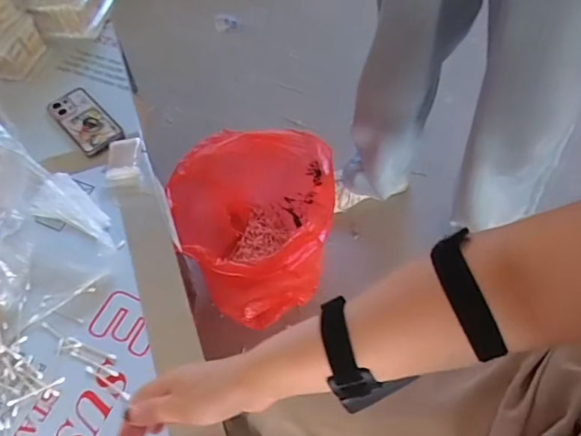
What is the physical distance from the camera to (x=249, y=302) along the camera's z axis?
3.339 feet

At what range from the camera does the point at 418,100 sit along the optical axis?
0.928 meters

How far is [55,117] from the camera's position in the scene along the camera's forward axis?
841mm

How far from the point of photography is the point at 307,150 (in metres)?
1.054

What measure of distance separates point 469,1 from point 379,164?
1.360 feet

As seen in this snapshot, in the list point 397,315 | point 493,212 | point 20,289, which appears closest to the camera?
point 397,315

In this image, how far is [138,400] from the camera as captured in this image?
418 mm

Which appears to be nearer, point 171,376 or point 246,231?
point 171,376

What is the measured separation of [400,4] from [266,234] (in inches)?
25.28

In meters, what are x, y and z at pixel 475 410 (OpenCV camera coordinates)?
(0.170, 0.178, 0.460)

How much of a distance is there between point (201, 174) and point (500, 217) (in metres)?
0.640

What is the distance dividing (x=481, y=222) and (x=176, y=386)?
799 mm

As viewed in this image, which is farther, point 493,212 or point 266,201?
point 266,201

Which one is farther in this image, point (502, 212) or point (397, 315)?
point (502, 212)

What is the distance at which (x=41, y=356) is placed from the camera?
1.972ft

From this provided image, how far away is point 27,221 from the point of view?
0.681 meters

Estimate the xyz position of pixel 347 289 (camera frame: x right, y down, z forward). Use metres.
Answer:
(0.143, 0.183, 1.247)

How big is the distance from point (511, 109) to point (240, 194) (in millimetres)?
652

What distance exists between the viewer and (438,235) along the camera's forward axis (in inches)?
46.51

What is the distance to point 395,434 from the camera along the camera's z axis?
481 mm

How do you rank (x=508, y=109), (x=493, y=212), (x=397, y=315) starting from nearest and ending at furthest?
(x=397, y=315), (x=508, y=109), (x=493, y=212)

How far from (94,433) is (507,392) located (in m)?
0.449

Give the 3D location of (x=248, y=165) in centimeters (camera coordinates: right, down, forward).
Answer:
(-9.6, -11.7, 108.4)
